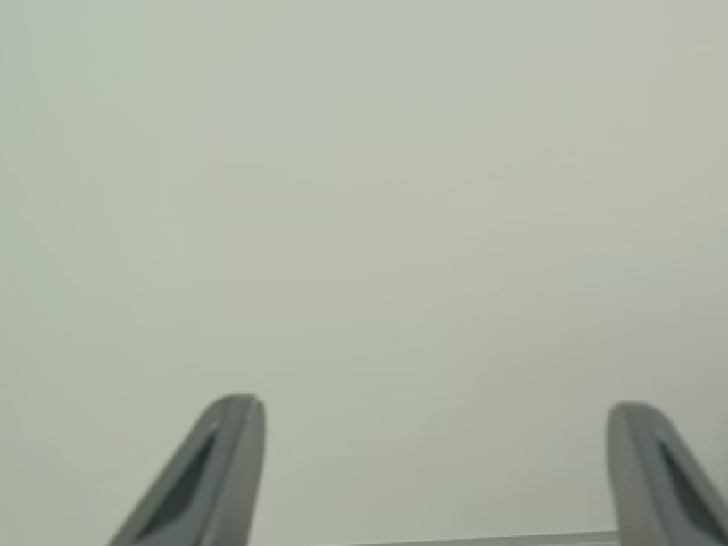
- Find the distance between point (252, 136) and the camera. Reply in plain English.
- The camera is 707mm from point (252, 136).
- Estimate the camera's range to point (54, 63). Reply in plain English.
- Around 706mm.
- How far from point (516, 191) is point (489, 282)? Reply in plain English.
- Looks like 79mm.
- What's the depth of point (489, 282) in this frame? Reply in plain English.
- It's about 723mm away.
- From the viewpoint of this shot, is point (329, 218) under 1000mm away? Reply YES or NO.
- YES
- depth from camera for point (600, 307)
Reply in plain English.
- Maybe 719mm.
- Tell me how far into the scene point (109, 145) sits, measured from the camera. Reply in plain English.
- 723mm or so.
